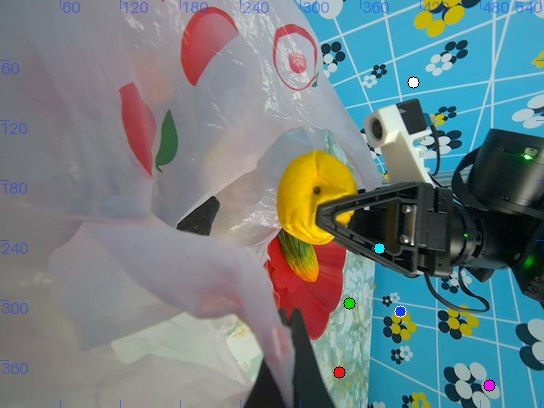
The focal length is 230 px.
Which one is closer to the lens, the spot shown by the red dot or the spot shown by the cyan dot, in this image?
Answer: spot shown by the cyan dot
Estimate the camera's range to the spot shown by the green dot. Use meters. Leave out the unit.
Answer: 0.613
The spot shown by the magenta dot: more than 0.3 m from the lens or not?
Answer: yes
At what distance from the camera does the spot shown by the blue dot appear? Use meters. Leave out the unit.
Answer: 0.745
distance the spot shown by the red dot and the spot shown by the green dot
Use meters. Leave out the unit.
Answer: 0.144
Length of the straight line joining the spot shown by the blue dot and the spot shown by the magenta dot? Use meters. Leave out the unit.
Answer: 0.239
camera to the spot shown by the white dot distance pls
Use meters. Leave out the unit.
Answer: 0.551
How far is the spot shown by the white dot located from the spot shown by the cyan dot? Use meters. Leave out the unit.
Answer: 0.574
